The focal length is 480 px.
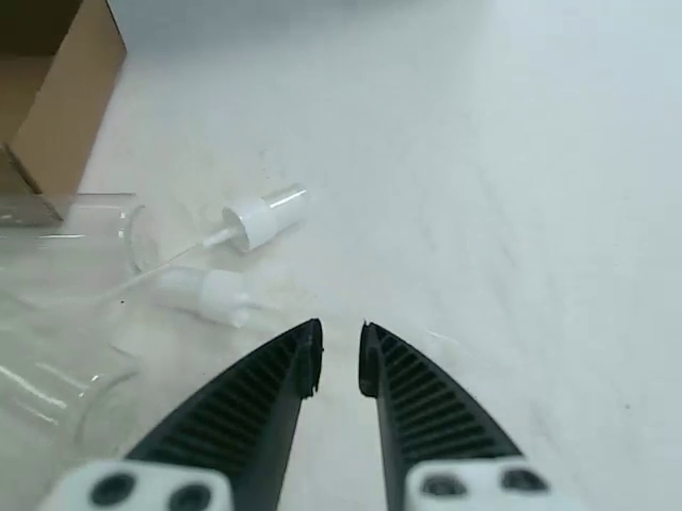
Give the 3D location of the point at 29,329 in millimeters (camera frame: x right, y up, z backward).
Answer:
(-141, -32, -210)

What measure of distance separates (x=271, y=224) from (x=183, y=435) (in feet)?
0.499

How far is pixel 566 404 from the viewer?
19.7 cm

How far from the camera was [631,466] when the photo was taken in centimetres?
18.4

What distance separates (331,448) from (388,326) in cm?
5.8

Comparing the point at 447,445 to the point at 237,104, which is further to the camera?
the point at 237,104

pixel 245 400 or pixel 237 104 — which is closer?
pixel 245 400

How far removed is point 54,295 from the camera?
22.1 cm

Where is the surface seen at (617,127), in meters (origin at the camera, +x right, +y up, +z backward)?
(0.166, 0.080, -0.301)

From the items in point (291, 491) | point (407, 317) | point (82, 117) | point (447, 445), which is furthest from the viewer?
point (82, 117)

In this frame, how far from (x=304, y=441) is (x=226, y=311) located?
2.47 inches

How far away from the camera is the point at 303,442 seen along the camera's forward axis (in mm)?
187

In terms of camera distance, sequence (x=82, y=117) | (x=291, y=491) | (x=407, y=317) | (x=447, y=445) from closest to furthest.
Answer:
(x=447, y=445)
(x=291, y=491)
(x=407, y=317)
(x=82, y=117)

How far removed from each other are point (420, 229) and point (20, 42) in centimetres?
29.2

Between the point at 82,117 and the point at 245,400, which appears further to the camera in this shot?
the point at 82,117

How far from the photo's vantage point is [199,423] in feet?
0.299

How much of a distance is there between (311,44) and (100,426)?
280 mm

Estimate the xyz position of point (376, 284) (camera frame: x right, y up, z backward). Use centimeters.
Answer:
(1.2, -1.4, -23.0)

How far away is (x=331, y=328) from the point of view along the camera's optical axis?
21.6 cm

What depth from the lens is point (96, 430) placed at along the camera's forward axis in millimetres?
187

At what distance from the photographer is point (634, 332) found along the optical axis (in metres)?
0.217

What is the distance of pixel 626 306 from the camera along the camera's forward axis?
225 millimetres

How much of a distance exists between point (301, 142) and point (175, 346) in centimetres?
14.1
